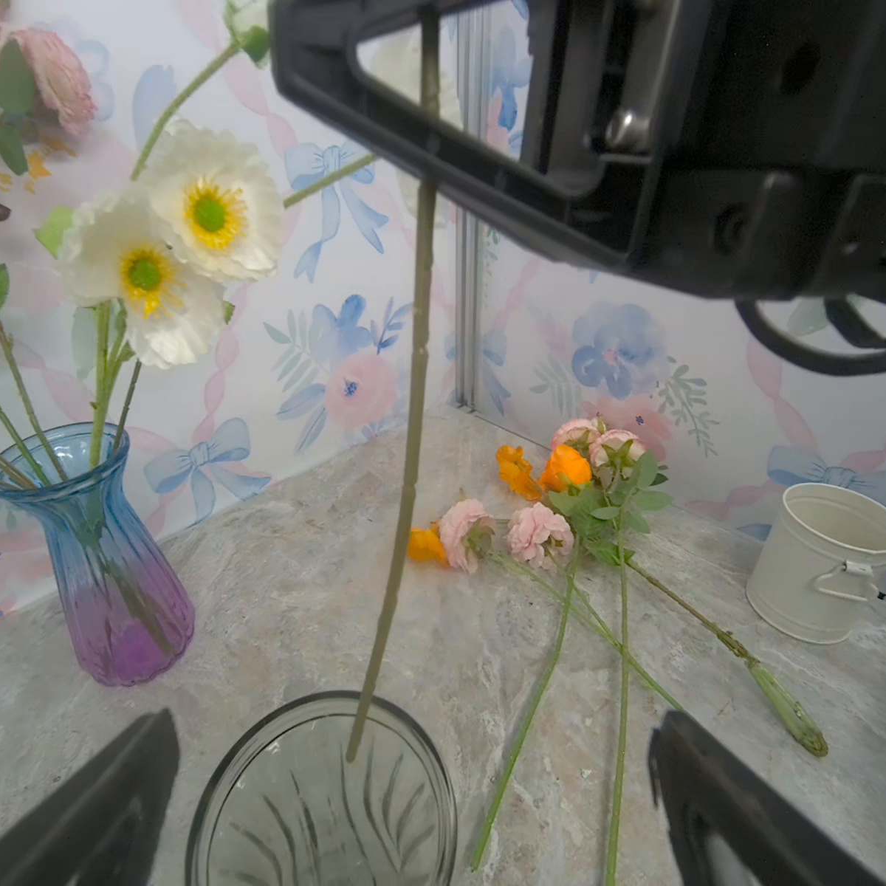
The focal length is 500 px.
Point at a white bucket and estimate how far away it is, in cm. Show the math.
Pixel: (819, 567)
Endpoints: (796, 639), (855, 493)
Size in pixels = sqrt((855 - 796)^2 + (639 - 493)^2) = 157 px
Actual size: about 14.6 cm
Distance from the camera = focal length * actual size / size in pixels = 500 * 14.6 / 157 = 46.5 cm
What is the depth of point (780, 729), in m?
0.42
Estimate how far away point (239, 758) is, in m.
0.21
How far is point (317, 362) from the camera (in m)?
0.75
